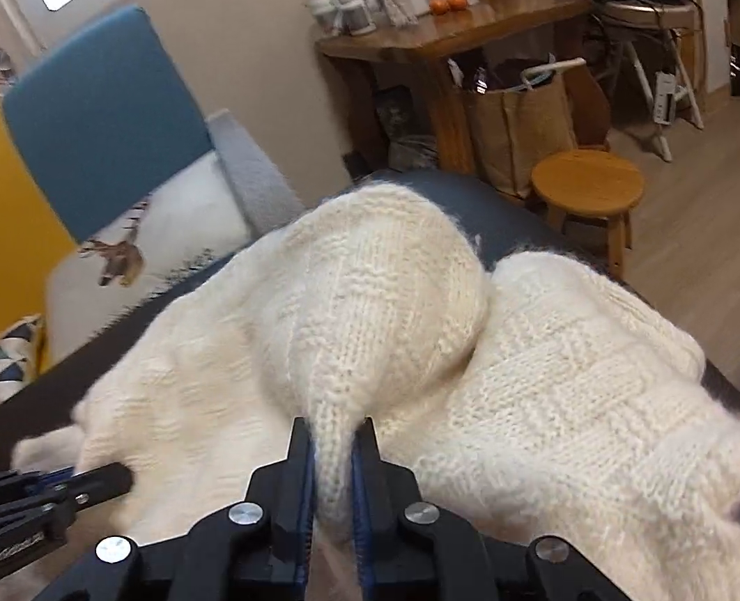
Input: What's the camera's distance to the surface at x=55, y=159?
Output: 68.7 centimeters
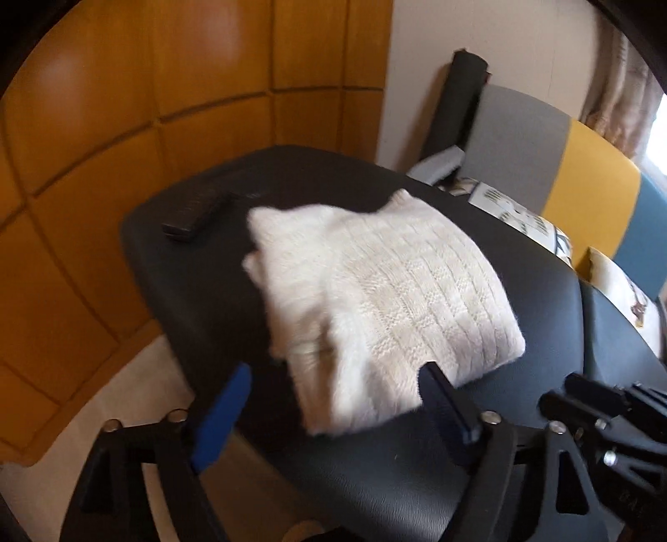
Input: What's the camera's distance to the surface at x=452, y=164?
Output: 81.0 centimeters
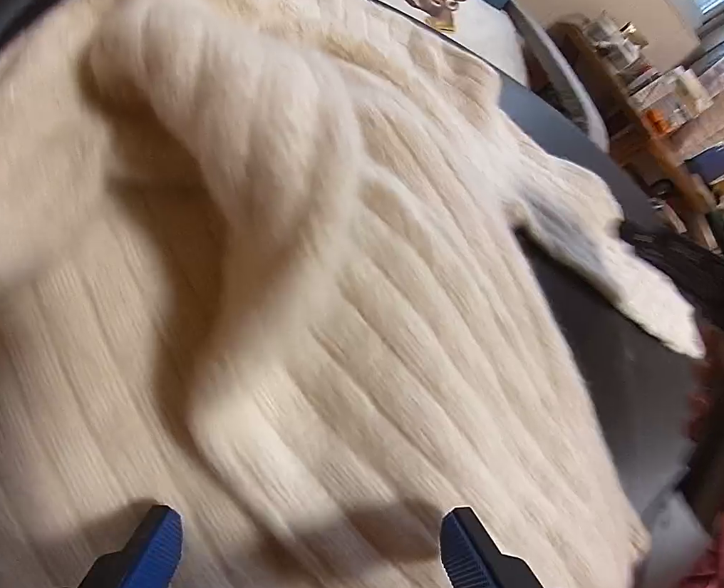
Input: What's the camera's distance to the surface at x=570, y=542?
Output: 14.1 centimeters
